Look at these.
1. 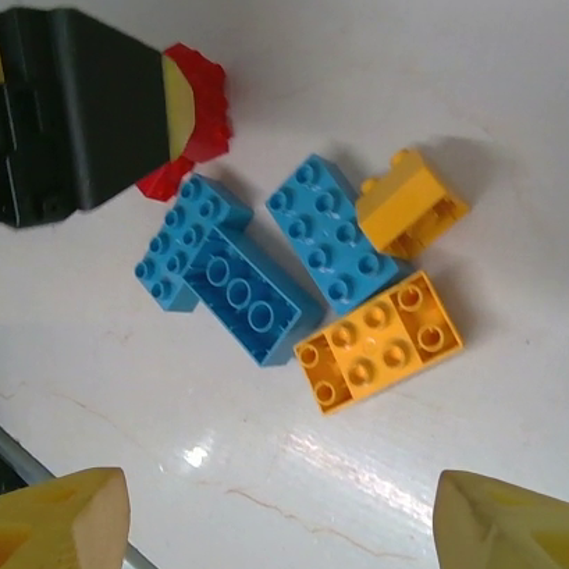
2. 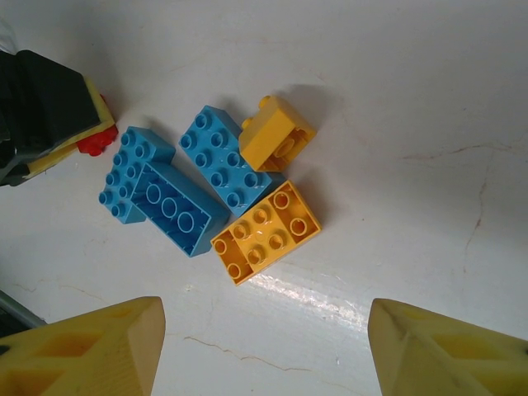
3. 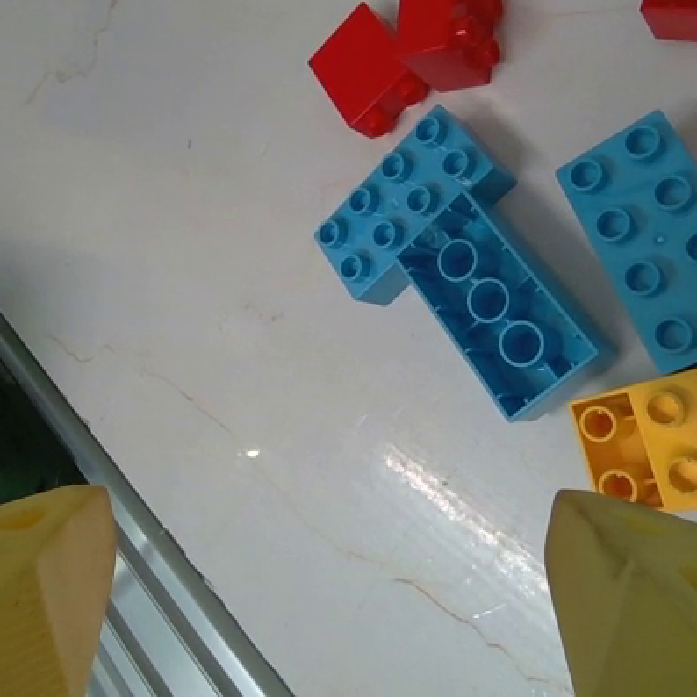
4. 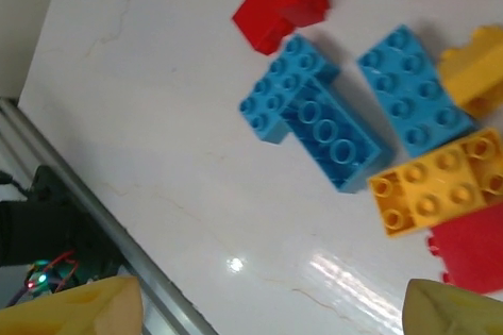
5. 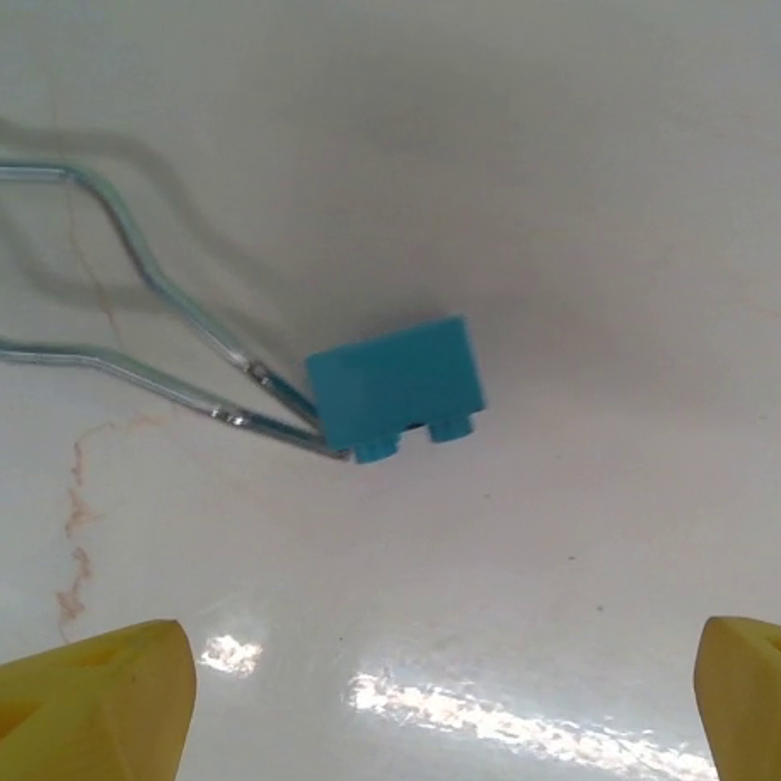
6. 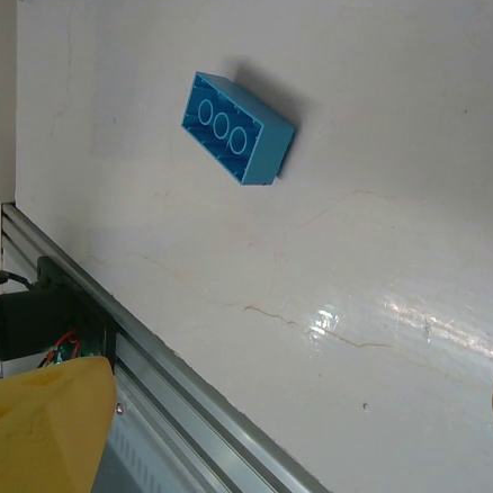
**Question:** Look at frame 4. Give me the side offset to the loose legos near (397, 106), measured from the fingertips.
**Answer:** 2.4 in right

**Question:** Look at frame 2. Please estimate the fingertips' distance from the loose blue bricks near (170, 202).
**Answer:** Roughly 5.3 in

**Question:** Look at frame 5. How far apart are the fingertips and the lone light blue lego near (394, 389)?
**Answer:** Roughly 2.1 in

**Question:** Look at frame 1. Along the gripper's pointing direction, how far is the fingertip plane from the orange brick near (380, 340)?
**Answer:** Roughly 4.3 in

